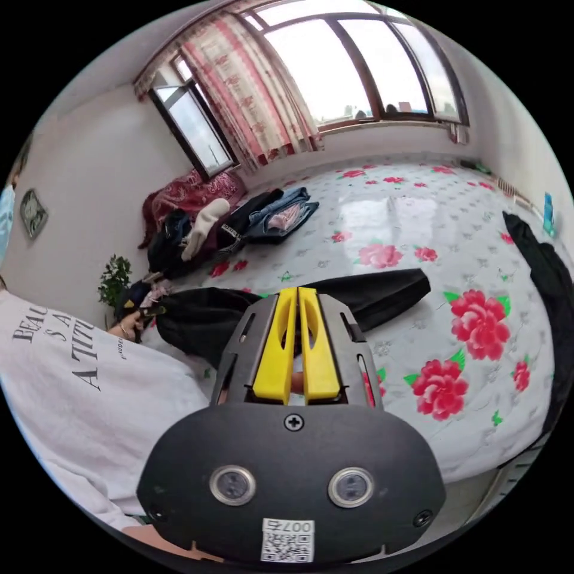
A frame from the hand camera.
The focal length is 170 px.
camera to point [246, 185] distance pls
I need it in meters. Somewhere near 1.849 meters.
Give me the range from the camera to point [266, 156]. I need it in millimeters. Approximately 1471 millimeters.
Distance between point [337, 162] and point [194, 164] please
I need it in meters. Roughly 1.515 meters.
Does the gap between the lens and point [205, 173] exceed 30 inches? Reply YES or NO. YES
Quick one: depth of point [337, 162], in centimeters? Around 135.2 centimeters.
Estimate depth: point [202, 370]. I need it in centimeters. 48.0 centimeters, roughly.
